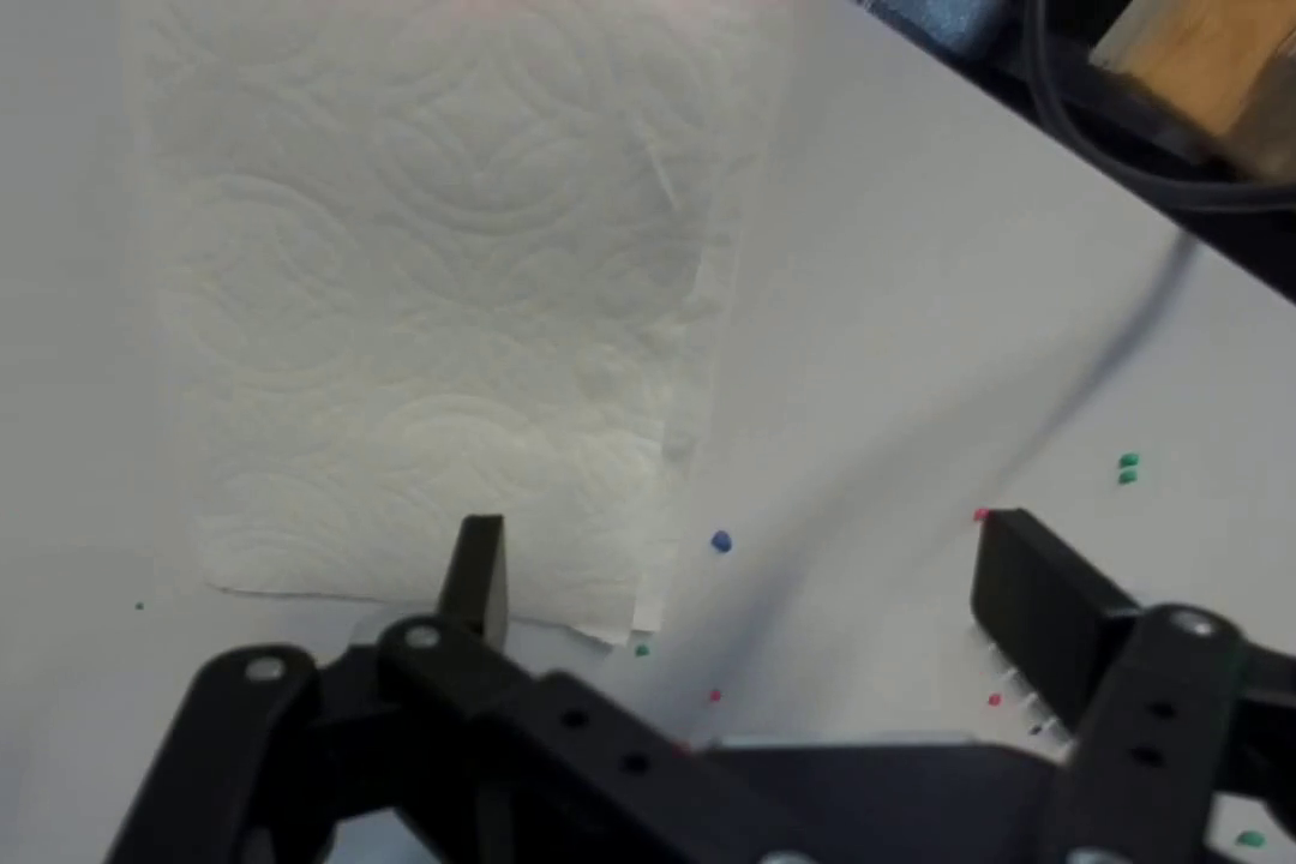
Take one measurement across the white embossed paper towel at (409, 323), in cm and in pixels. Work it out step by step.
Real size ≈ 14.7 cm
Edge pixels: (163, 323), (712, 323)
Apparent size = 712 - 163 = 549 px
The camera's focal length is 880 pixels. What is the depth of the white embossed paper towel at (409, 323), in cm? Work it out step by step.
Distance from the camera = focal length * real size / apparent size = 880 * 14.7 / 549 = 23.6 cm
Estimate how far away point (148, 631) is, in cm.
29.6
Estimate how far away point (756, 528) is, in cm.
26.0
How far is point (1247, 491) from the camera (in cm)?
24.5
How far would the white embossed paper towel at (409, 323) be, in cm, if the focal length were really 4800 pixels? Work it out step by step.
Distance from the camera = focal length * real size / apparent size = 4800 * 14.7 / 549 = 128.5 cm
